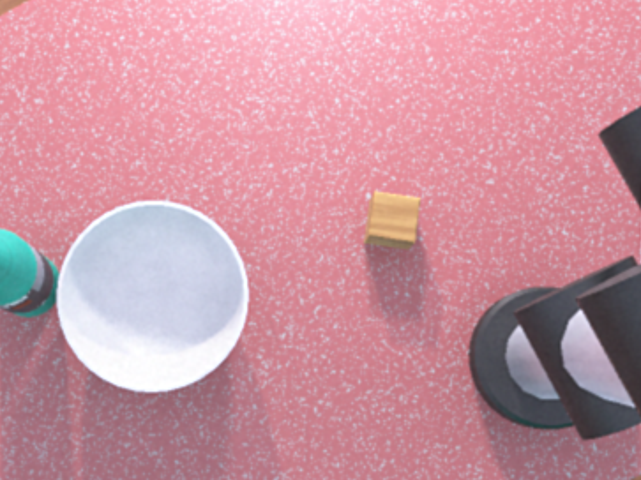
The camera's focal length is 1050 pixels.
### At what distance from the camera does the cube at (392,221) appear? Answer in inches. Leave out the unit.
37.2

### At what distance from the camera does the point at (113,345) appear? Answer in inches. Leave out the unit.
36.8

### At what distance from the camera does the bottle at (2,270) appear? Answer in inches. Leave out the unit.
30.8

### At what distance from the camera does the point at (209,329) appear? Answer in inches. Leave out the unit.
37.2

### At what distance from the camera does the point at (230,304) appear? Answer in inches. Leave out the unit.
36.8

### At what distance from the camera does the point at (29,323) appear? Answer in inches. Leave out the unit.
37.3

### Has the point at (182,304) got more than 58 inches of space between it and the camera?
no

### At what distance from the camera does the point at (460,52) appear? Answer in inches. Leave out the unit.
40.0

